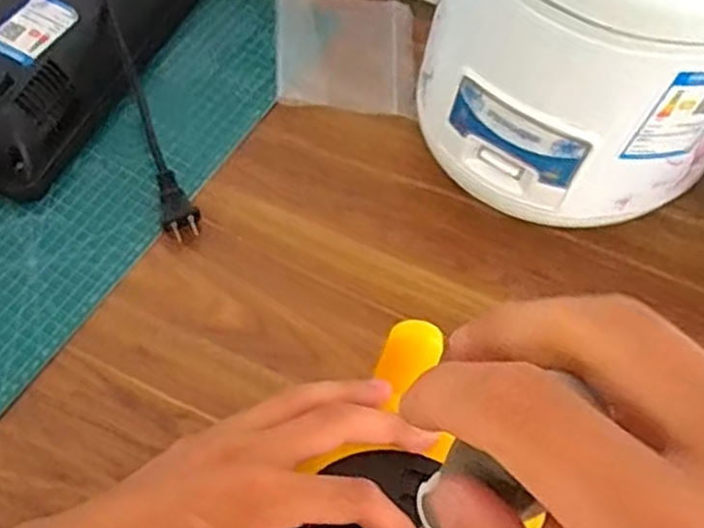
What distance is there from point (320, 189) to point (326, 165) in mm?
23

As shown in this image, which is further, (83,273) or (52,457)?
(83,273)

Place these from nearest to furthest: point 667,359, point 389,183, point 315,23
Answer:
point 667,359
point 389,183
point 315,23

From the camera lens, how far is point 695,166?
518 mm

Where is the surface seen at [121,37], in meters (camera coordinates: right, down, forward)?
(-0.181, -0.175, 0.578)

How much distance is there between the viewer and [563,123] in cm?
47.3

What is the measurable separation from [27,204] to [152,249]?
0.341 feet

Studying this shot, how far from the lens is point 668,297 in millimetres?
540

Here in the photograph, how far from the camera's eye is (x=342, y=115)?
24.01 inches

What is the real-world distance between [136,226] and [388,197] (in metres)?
0.188

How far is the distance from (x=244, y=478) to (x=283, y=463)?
19 mm

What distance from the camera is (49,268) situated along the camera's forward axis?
0.504m

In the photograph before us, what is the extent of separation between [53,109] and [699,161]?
441 mm

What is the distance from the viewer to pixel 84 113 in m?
0.562

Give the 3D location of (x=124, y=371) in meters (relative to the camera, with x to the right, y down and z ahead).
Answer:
(-0.150, 0.070, 0.465)

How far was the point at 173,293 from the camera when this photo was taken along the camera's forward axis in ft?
1.653

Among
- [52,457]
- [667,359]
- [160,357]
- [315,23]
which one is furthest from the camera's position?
[315,23]

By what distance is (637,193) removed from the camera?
1.704 ft

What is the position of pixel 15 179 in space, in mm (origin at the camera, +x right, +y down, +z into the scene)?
(-249, -62, 525)

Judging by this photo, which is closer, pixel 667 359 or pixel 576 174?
pixel 667 359

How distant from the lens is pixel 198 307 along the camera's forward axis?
49.8 cm

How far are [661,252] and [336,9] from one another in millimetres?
329

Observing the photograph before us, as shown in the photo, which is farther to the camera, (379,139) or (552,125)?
(379,139)
